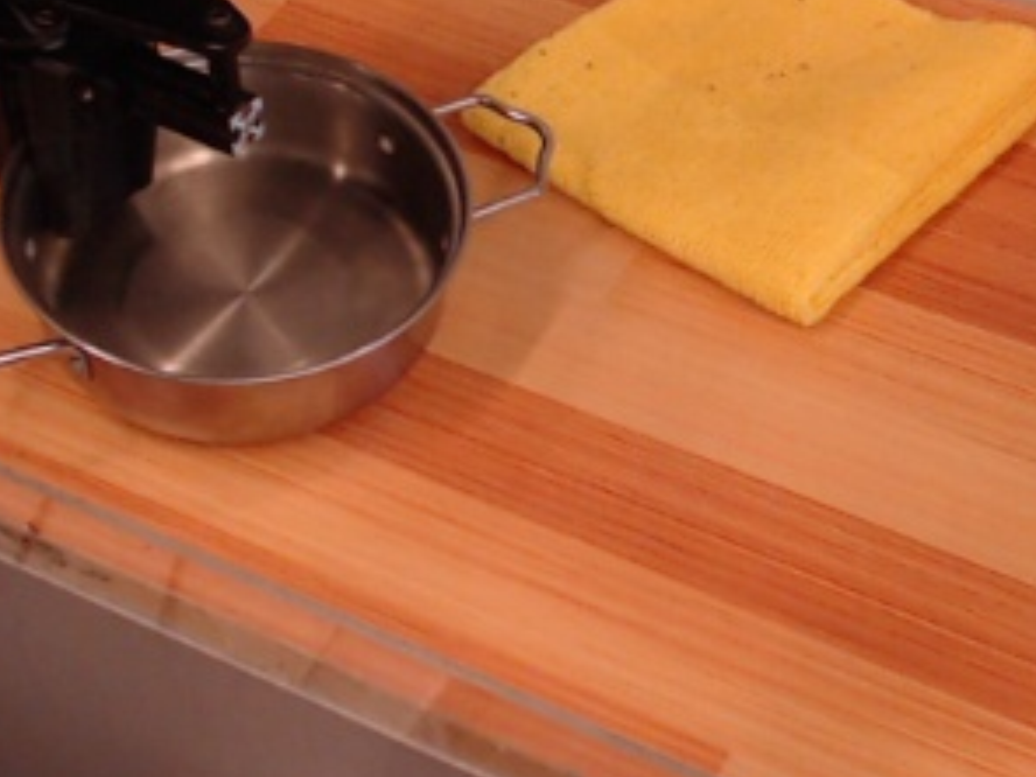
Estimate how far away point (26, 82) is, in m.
0.46
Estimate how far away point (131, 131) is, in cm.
47.3
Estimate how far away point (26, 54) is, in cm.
45.4
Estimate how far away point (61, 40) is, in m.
0.45
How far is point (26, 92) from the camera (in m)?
0.47
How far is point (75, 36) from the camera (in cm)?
44.1
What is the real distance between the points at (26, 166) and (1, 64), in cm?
3.1
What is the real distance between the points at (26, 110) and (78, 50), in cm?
3.3
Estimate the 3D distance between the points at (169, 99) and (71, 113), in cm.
2.2
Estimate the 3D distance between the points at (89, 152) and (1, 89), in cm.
2.6
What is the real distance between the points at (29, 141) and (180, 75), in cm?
5.0
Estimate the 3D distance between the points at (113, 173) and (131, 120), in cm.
2.2
